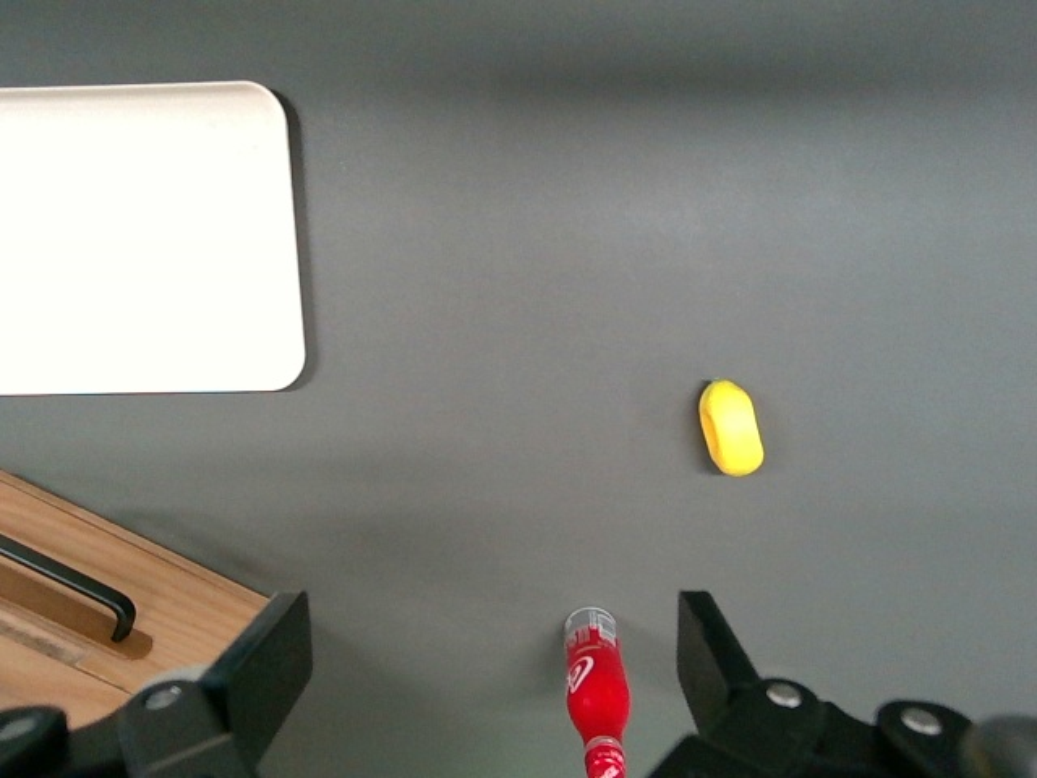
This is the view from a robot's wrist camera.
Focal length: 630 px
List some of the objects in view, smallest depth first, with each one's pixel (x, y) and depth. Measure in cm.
wooden drawer cabinet: [57, 647]; 45.2 cm
red bottle: [598, 696]; 48.4 cm
yellow computer mouse: [731, 433]; 53.5 cm
white tray: [148, 243]; 55.8 cm

